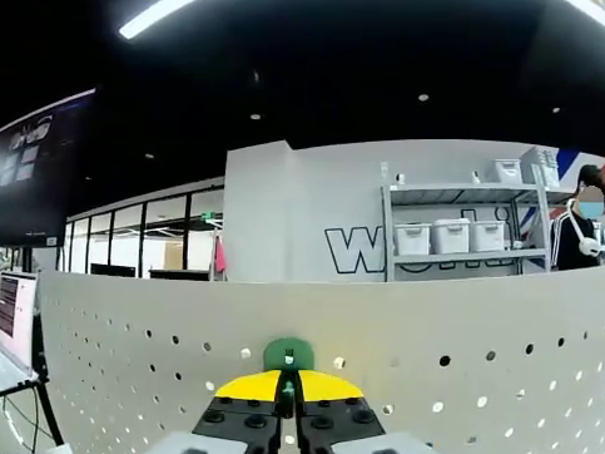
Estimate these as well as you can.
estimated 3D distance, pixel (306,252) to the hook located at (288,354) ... 257 centimetres
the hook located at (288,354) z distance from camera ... 12 centimetres
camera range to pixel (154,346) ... 15 centimetres
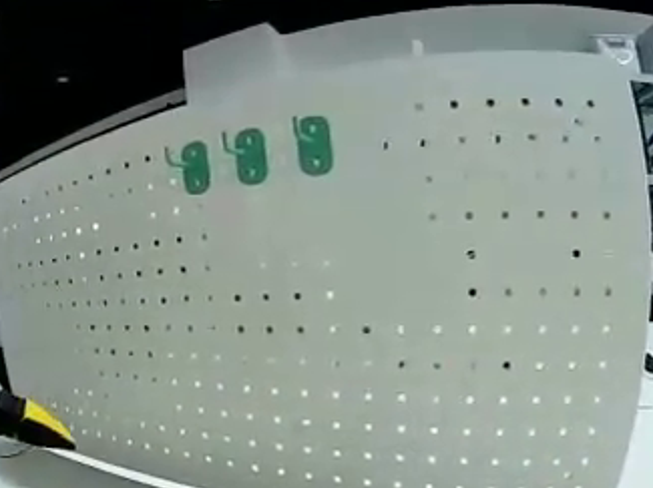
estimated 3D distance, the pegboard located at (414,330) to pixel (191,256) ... 19 centimetres
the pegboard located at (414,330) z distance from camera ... 30 centimetres
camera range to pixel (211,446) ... 35 centimetres
